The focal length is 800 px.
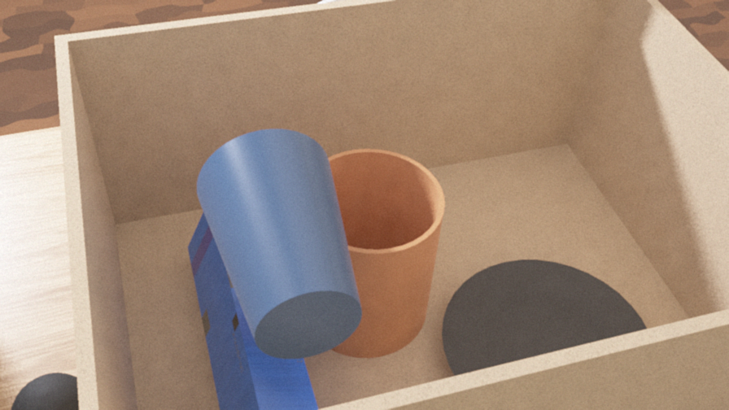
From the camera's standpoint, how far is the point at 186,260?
59.3 cm

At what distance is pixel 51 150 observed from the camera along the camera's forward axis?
26.44 inches

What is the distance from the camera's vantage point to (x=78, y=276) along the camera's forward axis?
368 mm

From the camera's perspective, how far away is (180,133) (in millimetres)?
570

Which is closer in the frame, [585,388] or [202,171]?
[585,388]

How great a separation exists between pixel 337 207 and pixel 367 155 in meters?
0.11

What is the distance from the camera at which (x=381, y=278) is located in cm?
48.1

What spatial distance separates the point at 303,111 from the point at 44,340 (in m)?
0.24

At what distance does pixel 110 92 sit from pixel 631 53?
1.213 feet

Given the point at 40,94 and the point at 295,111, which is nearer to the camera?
the point at 295,111

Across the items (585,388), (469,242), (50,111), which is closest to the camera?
(585,388)

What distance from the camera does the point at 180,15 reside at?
2272 millimetres

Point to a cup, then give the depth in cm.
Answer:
(282, 241), 38.6 cm

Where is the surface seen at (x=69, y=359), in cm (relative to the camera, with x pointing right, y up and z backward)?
(-19.6, -10.3, -53.3)

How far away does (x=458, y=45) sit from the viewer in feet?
1.93

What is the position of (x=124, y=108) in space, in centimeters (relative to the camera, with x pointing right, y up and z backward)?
(-16.2, 6.5, -54.2)

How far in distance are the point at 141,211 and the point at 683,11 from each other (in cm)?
220.4

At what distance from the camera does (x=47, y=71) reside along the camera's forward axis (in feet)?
6.78
